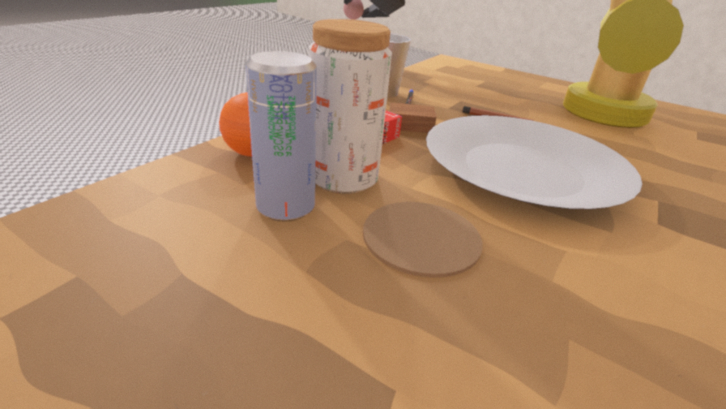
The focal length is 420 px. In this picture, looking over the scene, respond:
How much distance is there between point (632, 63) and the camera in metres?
0.602

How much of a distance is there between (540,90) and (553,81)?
3.58 inches

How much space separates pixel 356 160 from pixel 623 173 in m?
0.302

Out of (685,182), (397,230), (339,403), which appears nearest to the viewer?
(339,403)

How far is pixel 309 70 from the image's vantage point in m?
0.306

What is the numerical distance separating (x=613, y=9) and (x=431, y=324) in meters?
0.586

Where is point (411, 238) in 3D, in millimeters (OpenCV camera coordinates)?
(41, 29, 354)

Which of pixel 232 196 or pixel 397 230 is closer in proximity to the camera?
pixel 397 230

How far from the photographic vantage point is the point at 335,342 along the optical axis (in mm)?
263

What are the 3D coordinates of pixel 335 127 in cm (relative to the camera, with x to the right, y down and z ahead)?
(-2.5, -6.8, 37.3)

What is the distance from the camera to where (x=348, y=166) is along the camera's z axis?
393 mm

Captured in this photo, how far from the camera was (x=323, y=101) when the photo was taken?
0.366 meters

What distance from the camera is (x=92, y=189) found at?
38.8 cm

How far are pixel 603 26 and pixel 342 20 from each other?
0.434 metres

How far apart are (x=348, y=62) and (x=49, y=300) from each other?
0.272 m

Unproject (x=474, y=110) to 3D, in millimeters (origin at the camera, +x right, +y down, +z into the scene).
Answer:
(169, -142, 634)

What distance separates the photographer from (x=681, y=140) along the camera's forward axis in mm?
614

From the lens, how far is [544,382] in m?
0.249

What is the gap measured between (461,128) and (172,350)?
42.4 centimetres

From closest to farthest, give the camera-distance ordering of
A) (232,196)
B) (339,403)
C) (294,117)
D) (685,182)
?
(339,403) < (294,117) < (232,196) < (685,182)

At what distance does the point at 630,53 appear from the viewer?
598mm

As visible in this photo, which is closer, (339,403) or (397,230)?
(339,403)

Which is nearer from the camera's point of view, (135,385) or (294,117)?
(135,385)
